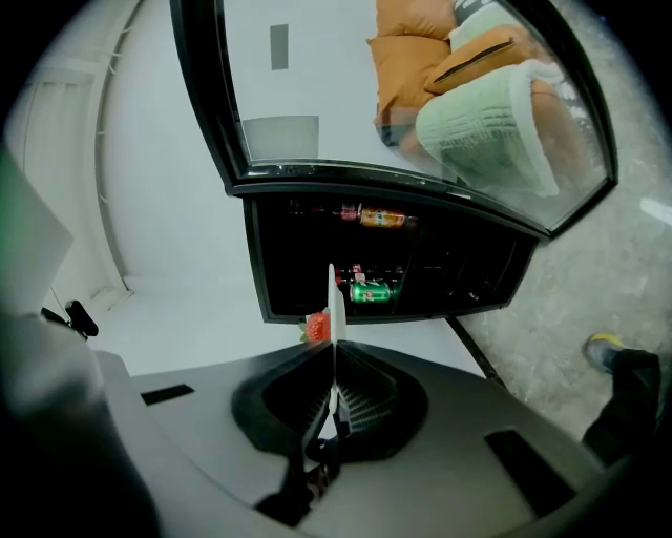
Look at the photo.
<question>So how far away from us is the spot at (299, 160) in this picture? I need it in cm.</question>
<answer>approx. 21.0 centimeters</answer>
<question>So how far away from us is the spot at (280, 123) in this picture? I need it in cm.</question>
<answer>approx. 16.1 centimeters</answer>
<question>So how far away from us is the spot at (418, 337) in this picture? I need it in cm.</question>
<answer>approx. 72.2 centimeters</answer>
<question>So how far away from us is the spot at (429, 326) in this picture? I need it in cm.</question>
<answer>approx. 78.0 centimeters</answer>
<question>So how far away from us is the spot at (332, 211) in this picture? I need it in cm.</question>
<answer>approx. 44.5 centimeters</answer>
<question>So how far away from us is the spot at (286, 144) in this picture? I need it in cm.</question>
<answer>approx. 18.8 centimeters</answer>
